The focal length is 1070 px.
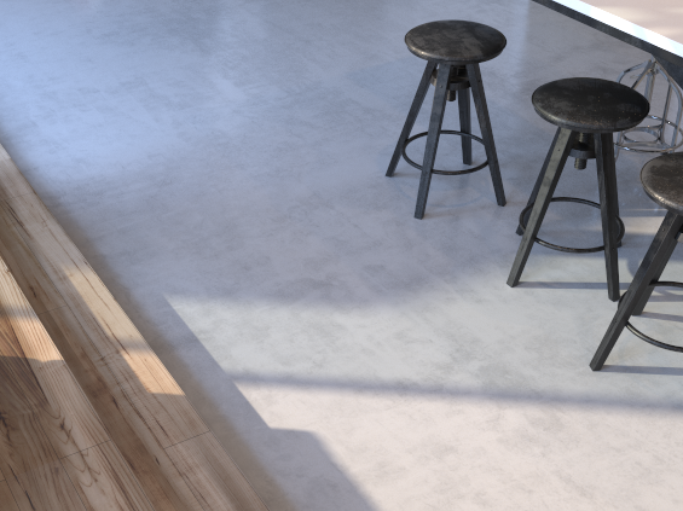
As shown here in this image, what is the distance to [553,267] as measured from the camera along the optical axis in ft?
12.3

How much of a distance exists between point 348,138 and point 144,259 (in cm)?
118

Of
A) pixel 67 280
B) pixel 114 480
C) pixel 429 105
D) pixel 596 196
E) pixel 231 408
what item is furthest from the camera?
pixel 429 105

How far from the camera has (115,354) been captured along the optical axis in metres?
3.16

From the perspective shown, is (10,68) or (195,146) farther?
(10,68)

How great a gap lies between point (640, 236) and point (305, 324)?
4.24ft

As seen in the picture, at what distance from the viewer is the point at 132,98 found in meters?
4.86

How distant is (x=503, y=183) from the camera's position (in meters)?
4.23

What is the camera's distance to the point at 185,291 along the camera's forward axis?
3.61 meters

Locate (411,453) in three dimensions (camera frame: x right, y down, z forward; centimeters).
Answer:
(19, 55, 299)

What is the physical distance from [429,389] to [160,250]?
3.82 feet

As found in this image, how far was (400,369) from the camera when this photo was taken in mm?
3291

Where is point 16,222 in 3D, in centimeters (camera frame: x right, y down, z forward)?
(-117, -12, 377)

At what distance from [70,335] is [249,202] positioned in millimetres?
1082

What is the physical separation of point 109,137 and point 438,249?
5.20 ft

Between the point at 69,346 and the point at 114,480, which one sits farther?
the point at 69,346

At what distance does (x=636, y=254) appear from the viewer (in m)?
3.83

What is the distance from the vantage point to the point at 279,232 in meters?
3.92

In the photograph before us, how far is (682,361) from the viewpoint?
3347mm

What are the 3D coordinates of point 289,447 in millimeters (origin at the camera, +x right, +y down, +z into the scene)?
(-146, 537, 3000)

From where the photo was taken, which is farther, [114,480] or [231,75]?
[231,75]

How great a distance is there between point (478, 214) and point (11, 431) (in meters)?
1.98

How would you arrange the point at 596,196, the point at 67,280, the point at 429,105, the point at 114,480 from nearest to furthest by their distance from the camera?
the point at 114,480 < the point at 67,280 < the point at 596,196 < the point at 429,105
